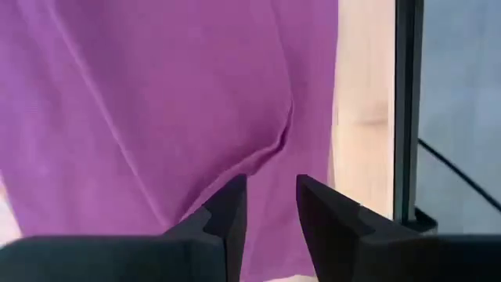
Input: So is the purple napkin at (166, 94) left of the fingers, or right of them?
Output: left
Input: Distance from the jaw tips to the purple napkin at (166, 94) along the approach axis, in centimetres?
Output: 8.1 centimetres
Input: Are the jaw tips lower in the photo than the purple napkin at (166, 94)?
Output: yes
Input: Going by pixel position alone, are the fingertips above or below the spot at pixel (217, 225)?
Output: above
